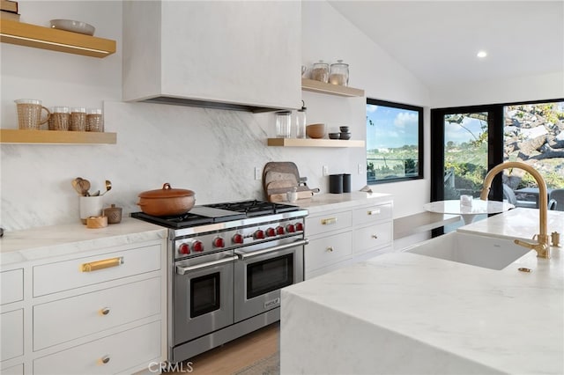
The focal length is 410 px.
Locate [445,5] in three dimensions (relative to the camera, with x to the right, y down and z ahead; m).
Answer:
(1.55, -1.73, 3.86)

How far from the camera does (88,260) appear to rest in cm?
212

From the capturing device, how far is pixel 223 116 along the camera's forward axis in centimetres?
335

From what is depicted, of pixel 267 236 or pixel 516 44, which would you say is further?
pixel 516 44

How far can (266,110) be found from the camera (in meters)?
3.46

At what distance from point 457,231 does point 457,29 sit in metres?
2.93

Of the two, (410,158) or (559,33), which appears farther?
(410,158)

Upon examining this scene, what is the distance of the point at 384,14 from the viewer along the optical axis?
4164 millimetres

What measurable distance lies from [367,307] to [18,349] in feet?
5.72

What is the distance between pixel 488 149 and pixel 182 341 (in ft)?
15.2

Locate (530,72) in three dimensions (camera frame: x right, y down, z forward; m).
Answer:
(2.94, -1.36, 4.80)

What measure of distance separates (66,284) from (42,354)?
346 mm

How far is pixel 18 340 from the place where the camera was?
192 cm

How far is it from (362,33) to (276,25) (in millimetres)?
1879

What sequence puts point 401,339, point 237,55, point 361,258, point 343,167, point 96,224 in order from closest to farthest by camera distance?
point 401,339
point 96,224
point 237,55
point 361,258
point 343,167

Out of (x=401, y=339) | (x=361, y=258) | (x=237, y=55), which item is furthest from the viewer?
(x=361, y=258)

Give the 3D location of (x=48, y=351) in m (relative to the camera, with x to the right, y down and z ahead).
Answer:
(-1.16, 0.82, 2.02)

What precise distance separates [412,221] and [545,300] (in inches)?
164

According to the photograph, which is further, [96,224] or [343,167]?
[343,167]

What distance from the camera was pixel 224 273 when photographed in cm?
268

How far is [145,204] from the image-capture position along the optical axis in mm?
2617

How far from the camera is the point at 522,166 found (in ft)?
5.15

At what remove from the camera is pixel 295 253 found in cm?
316
